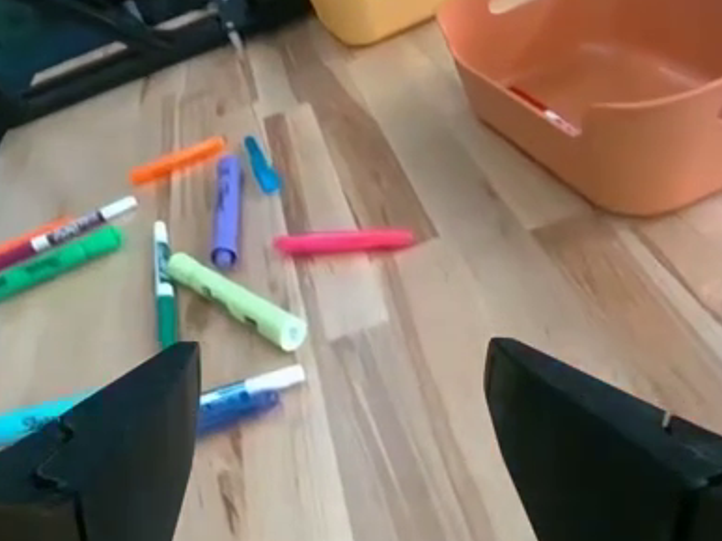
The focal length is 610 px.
Which is nearer the gripper: the orange marker located at x=152, y=172, or the pink marker located at x=370, y=239?
It's the pink marker that's closer.
Should the jaws be shifted right to match up with the purple marker located at x=226, y=232?
nope
how far is the orange bin located at x=657, y=45 in front of gripper along the direction its pointing
Something like 33.7 centimetres.
